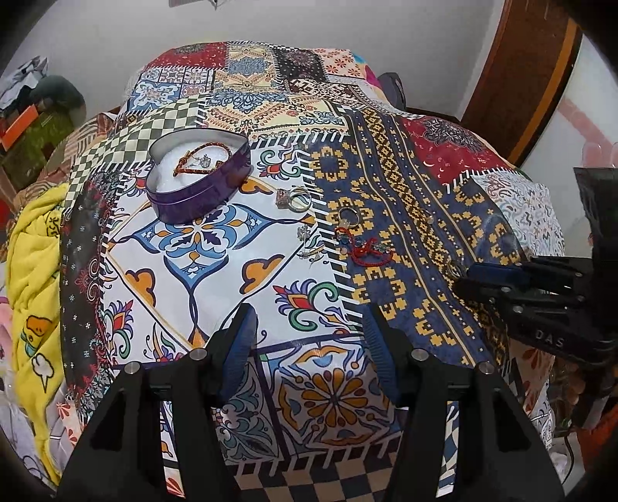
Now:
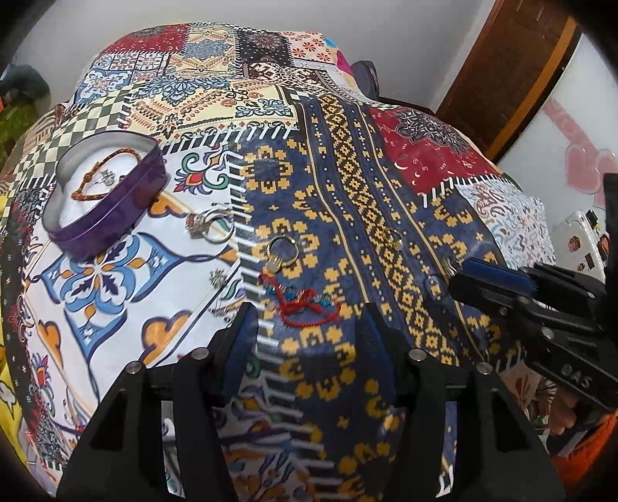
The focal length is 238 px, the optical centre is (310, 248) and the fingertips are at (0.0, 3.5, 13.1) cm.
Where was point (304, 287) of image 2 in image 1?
[366, 240]
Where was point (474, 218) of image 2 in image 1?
[486, 198]
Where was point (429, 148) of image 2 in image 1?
[450, 149]
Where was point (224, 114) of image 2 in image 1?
[292, 122]
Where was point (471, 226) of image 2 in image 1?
[483, 204]
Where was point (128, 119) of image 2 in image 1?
[205, 122]
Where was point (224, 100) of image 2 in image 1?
[288, 111]
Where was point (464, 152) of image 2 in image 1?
[480, 151]
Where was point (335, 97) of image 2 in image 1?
[373, 109]
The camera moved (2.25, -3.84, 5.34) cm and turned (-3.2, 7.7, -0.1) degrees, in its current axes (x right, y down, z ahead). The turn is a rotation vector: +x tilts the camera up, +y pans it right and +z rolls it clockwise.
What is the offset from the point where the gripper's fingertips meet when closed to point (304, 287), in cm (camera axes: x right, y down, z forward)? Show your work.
Same point in image 1: (366, 240)
Lens distortion: small
With the camera's turn undone = (366, 240) rotated by (3.2, -7.7, 0.1) degrees = (333, 227)
Disparity in y = 227 - 287 = -60 px
Pixels from centre = 227 - 248 = -21 px
Depth = (focal length * move down - pixels from centre * move ahead) / disparity = (238 * (-3.84) - (-21) * 5.34) / (-60) = (-913.92 - (-112.14)) / (-60) = -801.78 / (-60) = 13.4 cm
Right of the camera = (x - centre x) * depth / focal length = (304 - 310) * 13.4 / 238 = -0.3 cm
Down from the camera = (y - centre y) * depth / focal length = (287 - 248) * 13.4 / 238 = 2.2 cm
From the fingertips = (right, down, depth) - fingertips = (-0.3, 2.2, 13.4) - (0.0, 3.5, 13.1) = (-0.3, -1.3, 0.3) cm
Would closing now pinch that exact spot? maybe
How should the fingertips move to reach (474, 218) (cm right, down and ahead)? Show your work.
Same point in image 1: (486, 198)
Lens distortion: too large to triangulate
Estimated depth ≈ 15.7 cm
Right of the camera ≈ 13.3 cm
Down from the camera ≈ -2.4 cm
From the fingertips = (right, down, depth) - fingertips = (13.3, -2.4, 15.7) - (0.0, 3.5, 13.1) = (13.3, -5.9, 2.6) cm
Would closing now pinch that exact spot? no
